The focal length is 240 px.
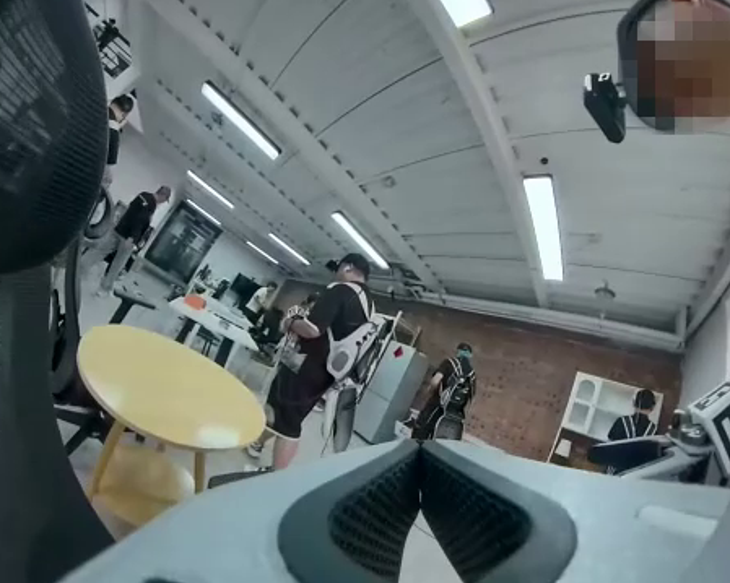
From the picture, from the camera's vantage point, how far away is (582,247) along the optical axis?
1.833 m

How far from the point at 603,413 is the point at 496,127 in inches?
118.02

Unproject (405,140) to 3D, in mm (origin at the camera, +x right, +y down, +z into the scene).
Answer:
(326, -1423, 2119)

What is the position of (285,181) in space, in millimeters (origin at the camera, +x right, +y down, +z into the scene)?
(-1336, -1807, 3948)

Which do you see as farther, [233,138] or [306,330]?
[233,138]

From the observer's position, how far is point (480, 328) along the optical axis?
3.461 m

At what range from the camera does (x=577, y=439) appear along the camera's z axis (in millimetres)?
1728

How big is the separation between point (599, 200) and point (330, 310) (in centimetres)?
220.3

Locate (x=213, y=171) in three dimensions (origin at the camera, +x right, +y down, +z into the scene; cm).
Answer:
(-324.6, -254.7, 479.4)

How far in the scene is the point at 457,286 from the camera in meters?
4.041

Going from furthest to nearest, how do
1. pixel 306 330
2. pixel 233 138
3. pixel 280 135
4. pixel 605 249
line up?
pixel 233 138, pixel 280 135, pixel 605 249, pixel 306 330

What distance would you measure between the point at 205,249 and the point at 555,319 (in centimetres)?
698.0

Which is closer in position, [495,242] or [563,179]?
[563,179]

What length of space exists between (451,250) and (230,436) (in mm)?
3282

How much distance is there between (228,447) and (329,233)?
4.653m

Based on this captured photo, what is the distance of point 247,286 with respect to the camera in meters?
5.591

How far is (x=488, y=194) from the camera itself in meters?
2.105

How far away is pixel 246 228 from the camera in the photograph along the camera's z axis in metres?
5.518

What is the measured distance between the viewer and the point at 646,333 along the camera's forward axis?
1563 mm

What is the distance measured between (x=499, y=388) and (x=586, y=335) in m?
1.400

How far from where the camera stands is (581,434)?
172.4cm

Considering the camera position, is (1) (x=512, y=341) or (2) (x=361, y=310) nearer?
(2) (x=361, y=310)

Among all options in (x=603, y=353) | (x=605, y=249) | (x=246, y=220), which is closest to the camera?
(x=605, y=249)
